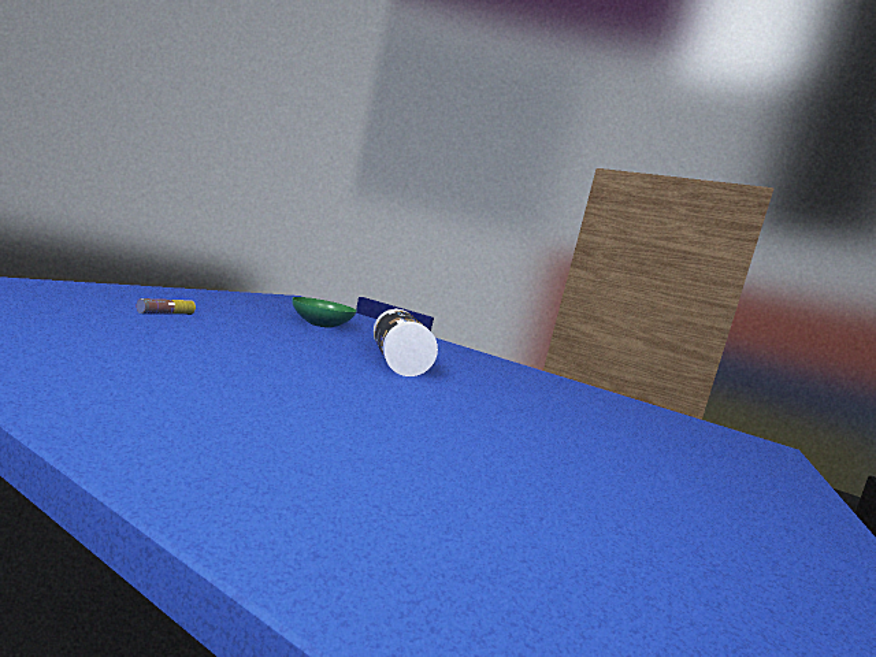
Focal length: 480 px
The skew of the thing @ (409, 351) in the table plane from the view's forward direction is 16 degrees.
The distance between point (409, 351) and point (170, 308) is 30.2 cm.
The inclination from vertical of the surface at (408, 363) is 0 degrees.
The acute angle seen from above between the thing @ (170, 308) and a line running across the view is 62 degrees.
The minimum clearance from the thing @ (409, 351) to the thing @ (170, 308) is 22.9 cm.
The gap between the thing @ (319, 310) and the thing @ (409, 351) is 5.6 cm.
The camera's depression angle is 8 degrees.
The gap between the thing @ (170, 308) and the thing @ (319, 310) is 14.3 cm.
